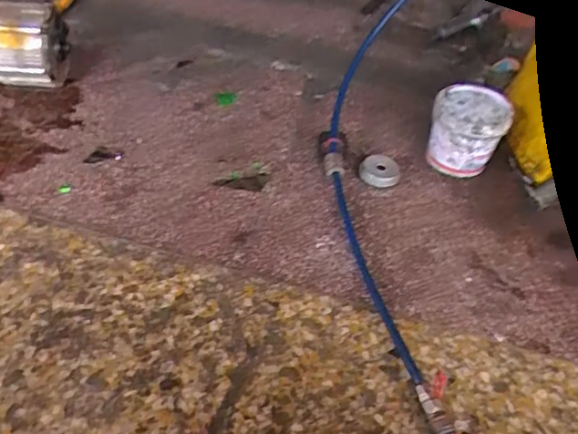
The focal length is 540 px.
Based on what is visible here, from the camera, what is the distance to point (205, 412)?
60.8 cm

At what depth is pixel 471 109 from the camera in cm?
90.5

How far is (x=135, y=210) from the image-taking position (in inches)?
31.77

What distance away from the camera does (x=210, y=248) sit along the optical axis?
2.549 ft

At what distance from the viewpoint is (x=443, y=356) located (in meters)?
0.683

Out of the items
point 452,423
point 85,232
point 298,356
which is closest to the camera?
point 452,423

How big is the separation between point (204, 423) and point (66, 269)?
289 mm

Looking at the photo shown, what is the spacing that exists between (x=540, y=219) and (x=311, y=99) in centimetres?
49.3

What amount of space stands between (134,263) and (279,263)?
0.655ft

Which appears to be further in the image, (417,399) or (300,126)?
(300,126)

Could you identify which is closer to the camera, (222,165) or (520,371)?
(520,371)

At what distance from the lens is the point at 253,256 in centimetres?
77.2

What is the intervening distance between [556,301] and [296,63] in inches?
29.10

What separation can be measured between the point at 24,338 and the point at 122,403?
0.506 ft

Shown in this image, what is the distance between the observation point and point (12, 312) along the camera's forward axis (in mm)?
677

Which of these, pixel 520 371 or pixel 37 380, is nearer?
pixel 37 380

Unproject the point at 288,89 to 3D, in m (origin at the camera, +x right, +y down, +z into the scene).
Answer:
(-0.001, -0.261, 1.115)

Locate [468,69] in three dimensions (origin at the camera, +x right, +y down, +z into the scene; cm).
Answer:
(39.0, -32.1, 118.5)

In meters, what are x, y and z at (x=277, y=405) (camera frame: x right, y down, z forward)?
(-0.013, 0.214, 0.618)

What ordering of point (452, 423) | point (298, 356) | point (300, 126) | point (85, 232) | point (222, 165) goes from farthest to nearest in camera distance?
point (300, 126) > point (222, 165) > point (85, 232) > point (298, 356) > point (452, 423)

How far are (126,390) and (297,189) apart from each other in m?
0.419

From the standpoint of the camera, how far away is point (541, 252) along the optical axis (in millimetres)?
829

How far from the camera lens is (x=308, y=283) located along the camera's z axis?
0.747 metres
